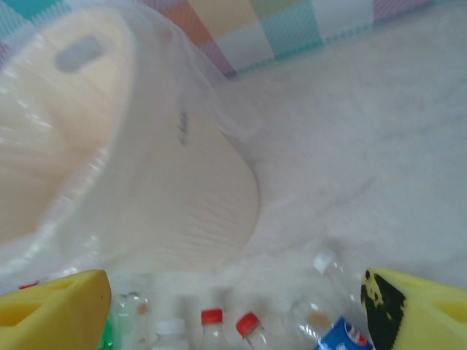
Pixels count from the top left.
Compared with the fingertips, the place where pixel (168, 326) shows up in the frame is lower.
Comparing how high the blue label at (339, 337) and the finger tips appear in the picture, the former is lower.
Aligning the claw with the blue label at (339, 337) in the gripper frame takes 5 in right and 8 in down.
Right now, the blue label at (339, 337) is 11 in from the gripper tips.
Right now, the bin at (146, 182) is 6 in from the gripper tips.
